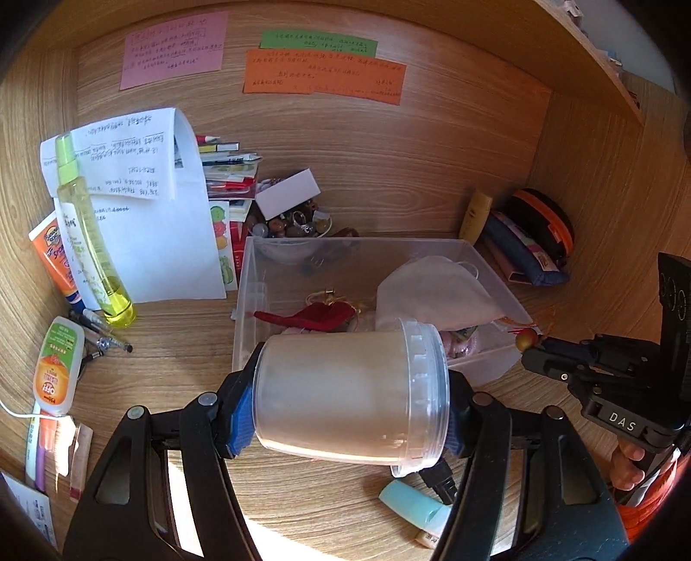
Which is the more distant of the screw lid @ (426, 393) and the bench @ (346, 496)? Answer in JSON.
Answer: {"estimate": "bench"}
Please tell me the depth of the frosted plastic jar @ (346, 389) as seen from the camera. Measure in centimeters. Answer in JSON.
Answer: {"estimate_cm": 7.9}
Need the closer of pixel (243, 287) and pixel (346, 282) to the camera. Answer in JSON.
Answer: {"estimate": "pixel (243, 287)"}
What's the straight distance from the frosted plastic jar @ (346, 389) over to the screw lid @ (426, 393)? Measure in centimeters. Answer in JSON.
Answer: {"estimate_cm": 2.5}
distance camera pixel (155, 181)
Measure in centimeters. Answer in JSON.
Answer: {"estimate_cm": 14.5}
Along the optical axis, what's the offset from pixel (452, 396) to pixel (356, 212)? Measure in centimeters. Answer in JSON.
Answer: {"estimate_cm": 32.7}
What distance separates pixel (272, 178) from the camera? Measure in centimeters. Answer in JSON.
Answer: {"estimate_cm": 33.6}
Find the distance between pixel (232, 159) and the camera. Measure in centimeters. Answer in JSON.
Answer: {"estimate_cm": 23.6}
